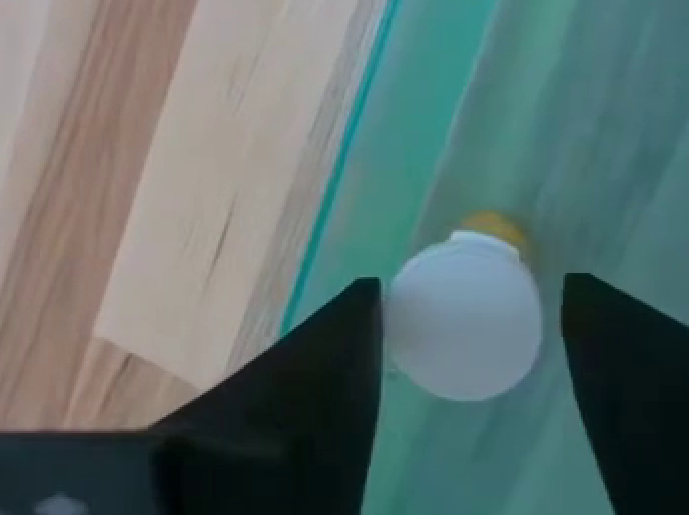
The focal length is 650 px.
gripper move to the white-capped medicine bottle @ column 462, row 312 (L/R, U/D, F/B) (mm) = left: 1; down: 3; forward: 3
